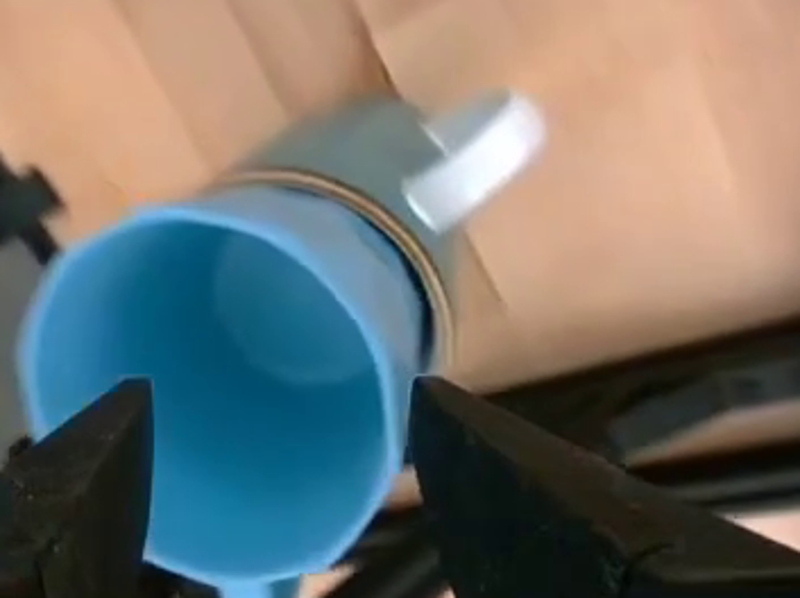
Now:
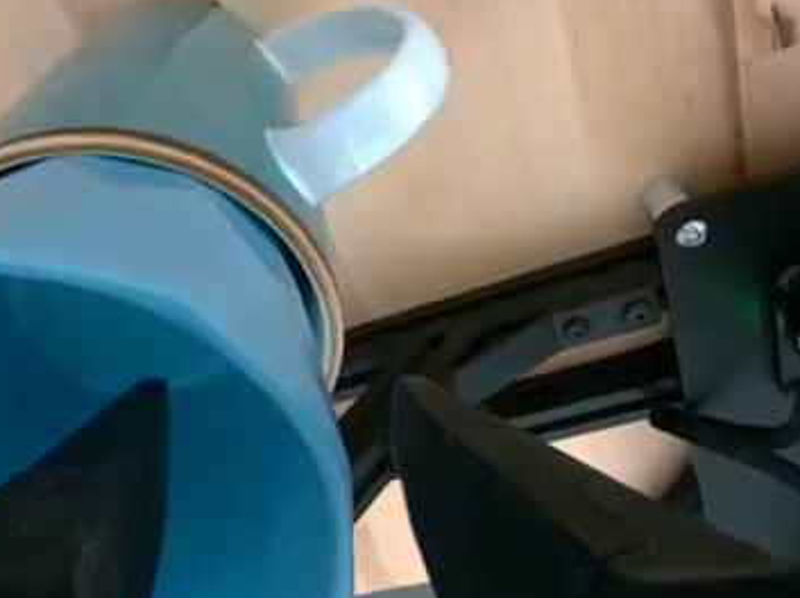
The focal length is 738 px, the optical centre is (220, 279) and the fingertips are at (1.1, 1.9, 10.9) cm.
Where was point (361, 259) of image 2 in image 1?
[530, 317]
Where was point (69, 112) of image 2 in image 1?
[262, 156]
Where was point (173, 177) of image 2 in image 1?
[326, 200]
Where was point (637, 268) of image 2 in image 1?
out of view
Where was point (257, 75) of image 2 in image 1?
[411, 145]
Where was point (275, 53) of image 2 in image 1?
[435, 132]
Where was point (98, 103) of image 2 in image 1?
[282, 150]
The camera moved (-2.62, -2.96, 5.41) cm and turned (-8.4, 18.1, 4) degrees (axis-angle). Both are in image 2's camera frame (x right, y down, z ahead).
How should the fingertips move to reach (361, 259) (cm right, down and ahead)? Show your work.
In image 1: (530, 317)
Lens distortion: small
Corrected for the turn = (530, 317) rotated by (8.4, -18.1, -4) degrees = (279, 197)
Shift in x = 279 − 361 = -82 px
Pixels from centre = 279 − 220 = 59 px
Depth = (focal length × move right − pixels from centre × move ahead) ÷ shift = (738 × (-2.62) − 59 × 5.41) ÷ (-82) = (-1933.56 − 319.19) ÷ (-82) = -2252.75 ÷ (-82) = 27.5 cm
Right of the camera = (x − centre x) × depth ÷ focal length = (361 − 220) × 27.5 ÷ 738 = 5.3 cm
Down from the camera = (y − centre y) × depth ÷ focal length = (259 − 279) × 27.5 ÷ 738 = -0.7 cm
From the fingertips = (right, down, depth) − fingertips = (5.3, -0.7, 27.5) − (1.1, 1.9, 10.9) = (4.2, -2.6, 16.6) cm
Between the fingers? no
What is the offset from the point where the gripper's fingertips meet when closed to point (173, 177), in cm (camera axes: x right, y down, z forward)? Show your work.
In image 1: (326, 200)
Lens distortion: small
Corrected for the turn = (326, 200) rotated by (8.4, -18.1, -4) degrees = (80, 87)
Shift in x = 80 − 173 = -93 px
Pixels from centre = 80 − 220 = -140 px
Depth = (focal length × move right − pixels from centre × move ahead) ÷ shift = (738 × (-2.62) − (-140) × 5.41) ÷ (-93) = (-1933.56 − (-757.4)) ÷ (-93) = -1176.16 ÷ (-93) = 12.6 cm
Right of the camera = (x − centre x) × depth ÷ focal length = (173 − 220) × 12.6 ÷ 738 = -0.8 cm
Down from the camera = (y − centre y) × depth ÷ focal length = (177 − 279) × 12.6 ÷ 738 = -1.7 cm
From the fingertips = (right, down, depth) − fingertips = (-0.8, -1.7, 12.6) − (1.1, 1.9, 10.9) = (-1.9, -3.6, 1.7) cm
Between the fingers? no
